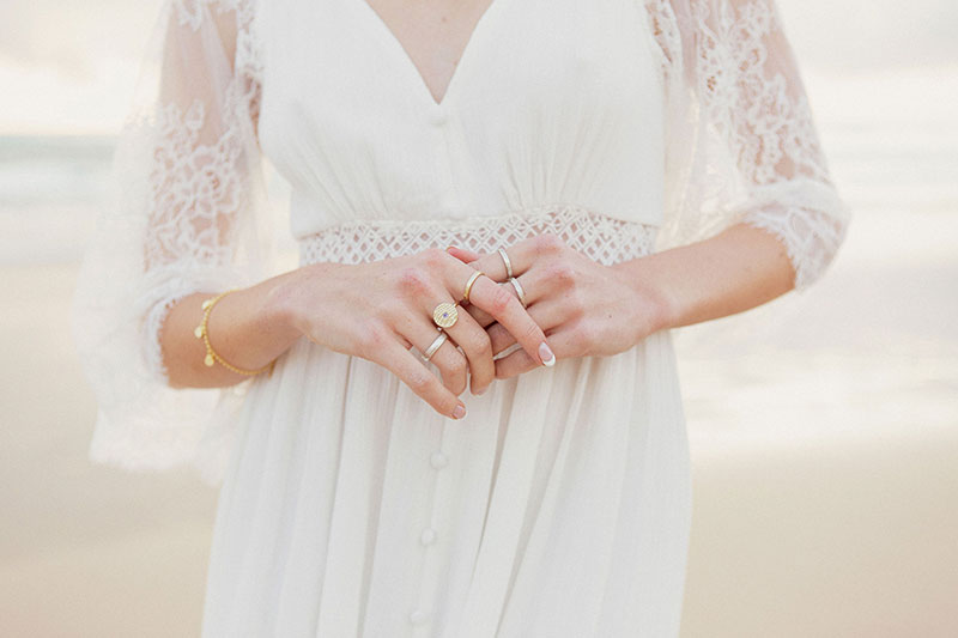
Query: Planning a pinch grasp on the thin gold bangle at x=210, y=348: how wide is it in inches?
Result: around 2.3 in
Query: Report the depth value at the lattice waistband at x=479, y=236. Report lengths in inches.
Result: around 41.4 in
Query: For the log: distance between the thin gold bangle at x=210, y=348 and the lattice waistband at x=479, y=236 in inches?
Result: around 8.4 in
